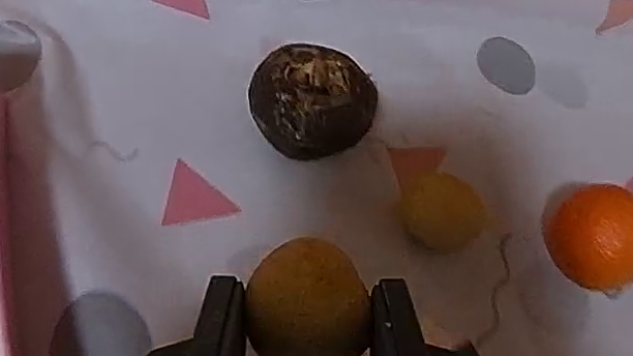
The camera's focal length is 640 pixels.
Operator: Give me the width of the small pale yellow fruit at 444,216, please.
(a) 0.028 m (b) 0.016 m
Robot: (a) 0.028 m
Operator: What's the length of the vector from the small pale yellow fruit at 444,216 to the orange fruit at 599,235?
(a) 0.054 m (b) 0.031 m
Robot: (a) 0.054 m
